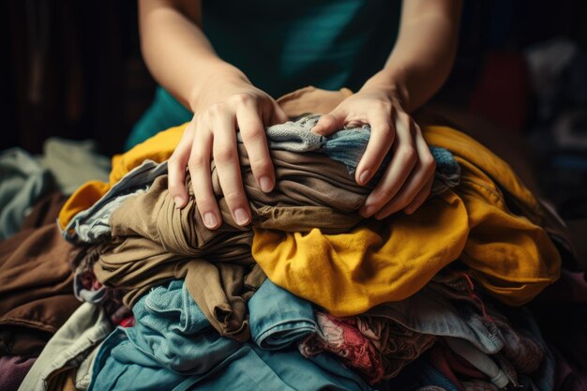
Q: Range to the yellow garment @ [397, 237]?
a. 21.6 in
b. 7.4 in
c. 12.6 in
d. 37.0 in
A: d
